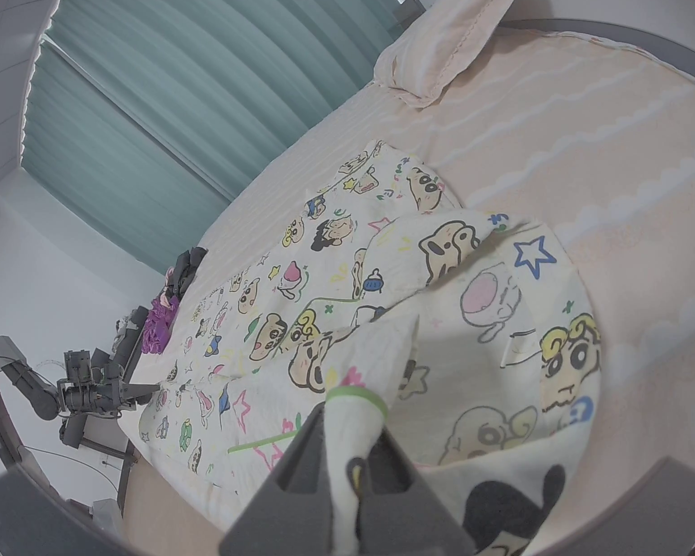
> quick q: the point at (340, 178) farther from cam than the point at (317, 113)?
No
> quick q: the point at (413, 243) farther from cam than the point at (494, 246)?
Yes
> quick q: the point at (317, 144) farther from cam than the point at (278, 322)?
Yes
